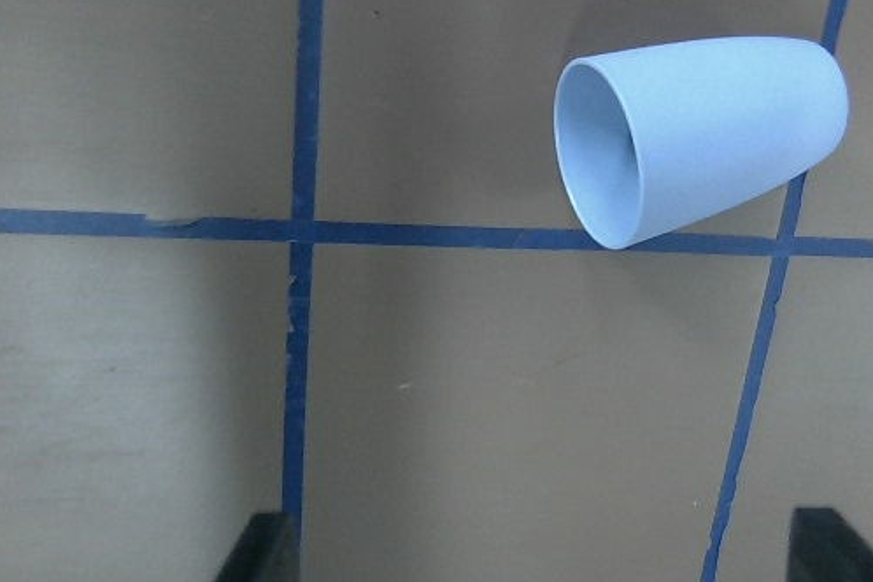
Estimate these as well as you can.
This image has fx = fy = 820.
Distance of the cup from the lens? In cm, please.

30.3

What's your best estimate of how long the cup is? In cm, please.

11.9

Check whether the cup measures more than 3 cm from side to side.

Yes.

